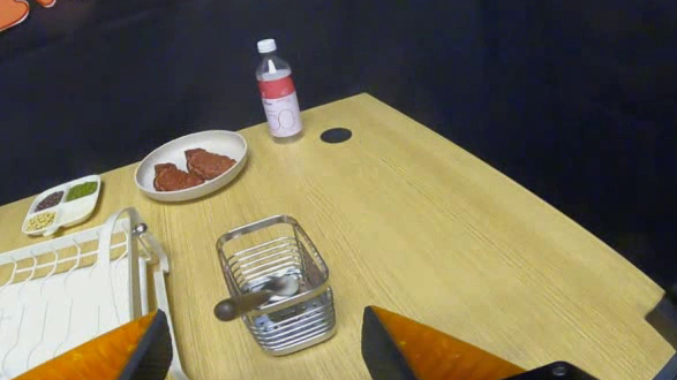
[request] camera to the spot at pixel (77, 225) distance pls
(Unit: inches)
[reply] Roughly 19.0 inches.
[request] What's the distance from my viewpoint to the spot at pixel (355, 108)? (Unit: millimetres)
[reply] Roughly 775 millimetres.
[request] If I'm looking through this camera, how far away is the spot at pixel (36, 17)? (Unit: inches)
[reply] Roughly 18.5 inches.
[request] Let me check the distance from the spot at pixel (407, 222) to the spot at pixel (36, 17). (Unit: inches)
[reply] Roughly 29.9 inches.
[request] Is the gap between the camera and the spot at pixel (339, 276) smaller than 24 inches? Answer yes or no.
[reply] Yes.
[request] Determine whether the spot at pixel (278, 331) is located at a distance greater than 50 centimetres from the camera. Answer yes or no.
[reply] No.
